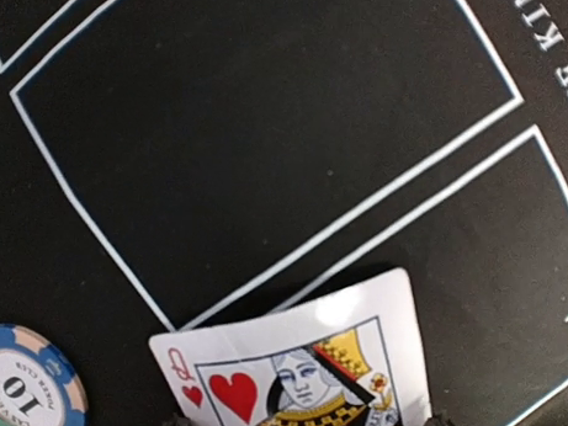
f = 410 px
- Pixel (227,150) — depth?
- approximately 8.3 cm
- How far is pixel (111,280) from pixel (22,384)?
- approximately 4.2 cm
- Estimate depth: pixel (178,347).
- approximately 8.6 cm
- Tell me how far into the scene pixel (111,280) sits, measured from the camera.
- approximately 8.7 cm
